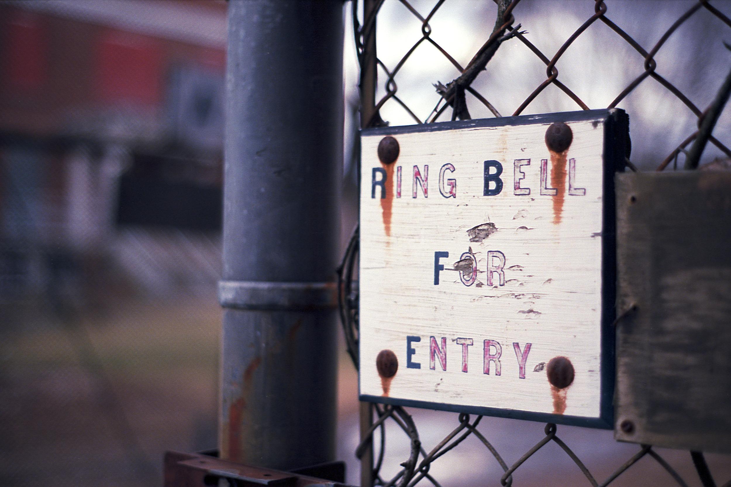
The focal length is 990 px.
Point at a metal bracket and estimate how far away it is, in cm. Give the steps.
Position in the image: (277, 295)
Opposite edges: (218, 293), (337, 296)
Size in the image = √((337 - 218)² + (296 - 293)²) = 119 px
Physical size ≈ 9.5 cm
Distance = focal length · physical size / size in the image = 990 · 9.5 / 119 = 79.0 cm
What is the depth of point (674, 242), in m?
0.62
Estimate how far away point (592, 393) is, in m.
0.67
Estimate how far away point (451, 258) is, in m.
0.71
